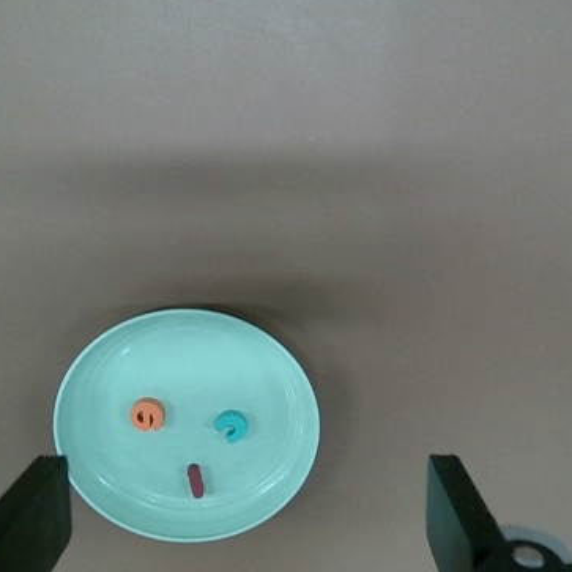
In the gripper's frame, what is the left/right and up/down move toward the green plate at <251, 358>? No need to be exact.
0.02 metres left, 0.06 metres down
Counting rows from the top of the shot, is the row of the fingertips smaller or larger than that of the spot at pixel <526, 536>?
smaller
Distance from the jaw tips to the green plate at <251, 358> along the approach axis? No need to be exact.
0.30 metres
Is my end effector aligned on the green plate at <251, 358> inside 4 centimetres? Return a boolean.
false
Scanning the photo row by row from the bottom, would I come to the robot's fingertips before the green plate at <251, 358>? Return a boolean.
true
